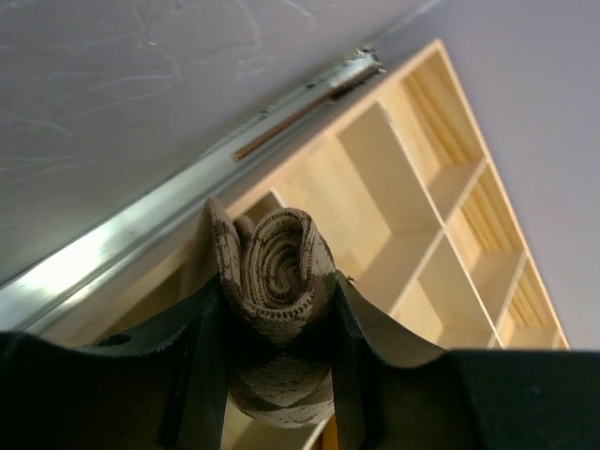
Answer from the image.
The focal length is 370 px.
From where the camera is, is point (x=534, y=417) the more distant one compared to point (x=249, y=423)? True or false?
false
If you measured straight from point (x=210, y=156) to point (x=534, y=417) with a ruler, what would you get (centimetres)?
That's roughly 26.0 centimetres.
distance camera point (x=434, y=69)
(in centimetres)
That's 30.9 centimetres.
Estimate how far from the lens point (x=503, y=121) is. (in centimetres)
Its depth is about 32.5 centimetres.
